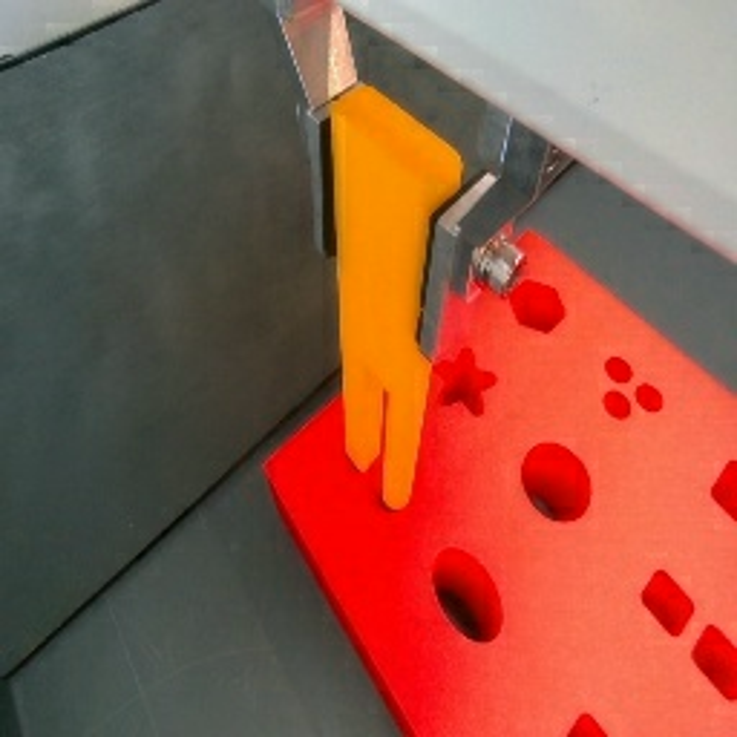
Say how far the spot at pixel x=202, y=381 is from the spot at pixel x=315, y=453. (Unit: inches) 3.5
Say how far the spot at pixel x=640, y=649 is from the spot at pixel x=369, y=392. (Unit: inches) 5.9
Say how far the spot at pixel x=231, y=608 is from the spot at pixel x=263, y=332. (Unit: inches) 5.2
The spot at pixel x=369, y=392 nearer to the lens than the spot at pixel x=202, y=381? yep
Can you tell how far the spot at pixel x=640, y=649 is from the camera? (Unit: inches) 7.9
